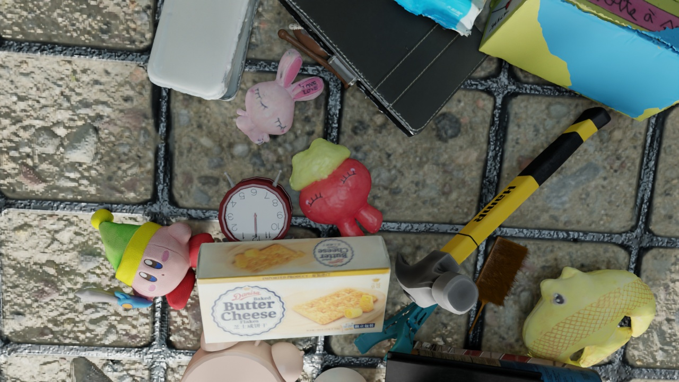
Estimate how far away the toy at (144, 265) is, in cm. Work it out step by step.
Edges: (90, 219), (214, 241)
Real size across the line of sight ≈ 14.5 cm
Size in pixels = √((214 - 90)² + (241 - 219)²) = 126 px
Focal length ≈ 490 px
Depth = focal length × real size / size in pixels = 490 × 14.5 / 126 = 56.4 cm
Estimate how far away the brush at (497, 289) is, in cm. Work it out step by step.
Edges: (513, 242), (470, 332)
Real size across the line of sight ≈ 12.7 cm
Size in pixels = √((513 - 470)² + (332 - 242)²) = 100 px
Depth = focal length × real size / size in pixels = 490 × 12.7 / 100 = 62.2 cm
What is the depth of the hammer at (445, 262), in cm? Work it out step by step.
Edges: (398, 281), (610, 118)
Real size across the line of sight ≈ 30.4 cm
Size in pixels = √((610 - 398)² + (281 - 118)²) = 267 px
Depth = focal length × real size / size in pixels = 490 × 30.4 / 267 = 55.8 cm
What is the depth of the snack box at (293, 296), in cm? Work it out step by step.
Edges: (196, 286), (390, 277)
Real size across the line of sight ≈ 22.0 cm
Size in pixels = √((390 - 196)² + (286 - 277)²) = 194 px
Depth = focal length × real size / size in pixels = 490 × 22.0 / 194 = 55.6 cm
